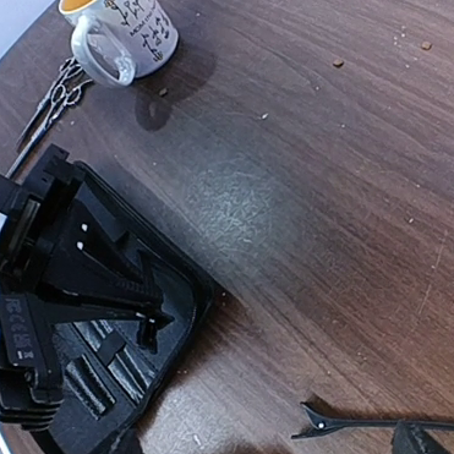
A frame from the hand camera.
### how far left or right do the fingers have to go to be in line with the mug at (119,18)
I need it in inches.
For the mug at (119,18): 5.6 in left.

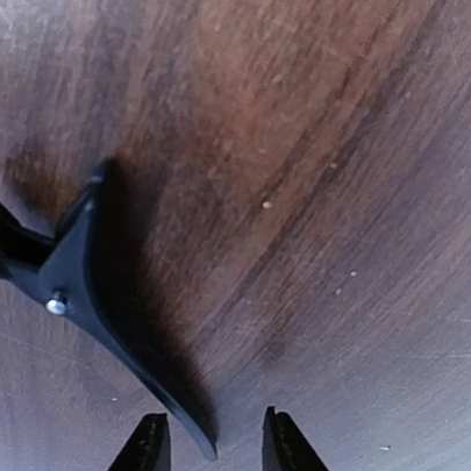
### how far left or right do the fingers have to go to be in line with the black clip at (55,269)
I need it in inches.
For the black clip at (55,269): 1.0 in left.

